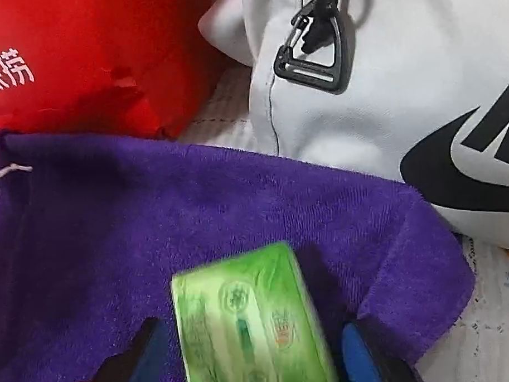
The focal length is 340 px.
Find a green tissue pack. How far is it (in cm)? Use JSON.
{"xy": [254, 348], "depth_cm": 12.1}
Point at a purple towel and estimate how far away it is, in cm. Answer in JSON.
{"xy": [137, 220], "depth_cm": 18.5}
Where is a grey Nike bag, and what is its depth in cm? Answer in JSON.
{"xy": [471, 53], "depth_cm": 8.8}
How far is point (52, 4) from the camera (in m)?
0.113
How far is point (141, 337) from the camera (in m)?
0.100
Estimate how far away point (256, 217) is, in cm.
16.1
